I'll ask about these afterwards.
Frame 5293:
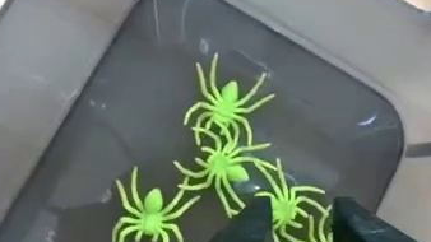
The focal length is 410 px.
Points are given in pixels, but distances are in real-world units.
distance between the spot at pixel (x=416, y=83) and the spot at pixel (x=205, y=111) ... 0.087 m
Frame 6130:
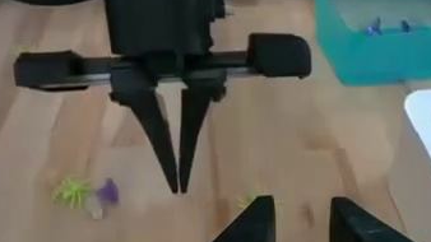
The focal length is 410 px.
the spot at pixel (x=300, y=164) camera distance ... 0.351 m
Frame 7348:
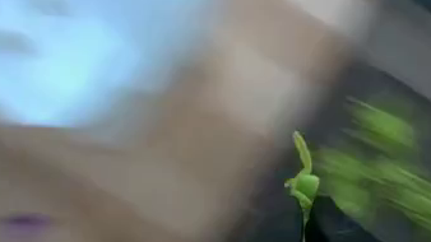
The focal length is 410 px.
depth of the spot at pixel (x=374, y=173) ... 0.232 m
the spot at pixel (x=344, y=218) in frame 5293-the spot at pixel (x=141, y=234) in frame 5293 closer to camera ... the spot at pixel (x=344, y=218) in frame 5293
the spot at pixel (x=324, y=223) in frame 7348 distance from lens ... 0.084 m
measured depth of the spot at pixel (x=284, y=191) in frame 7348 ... 0.239 m
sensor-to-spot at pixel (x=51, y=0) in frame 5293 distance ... 0.163 m
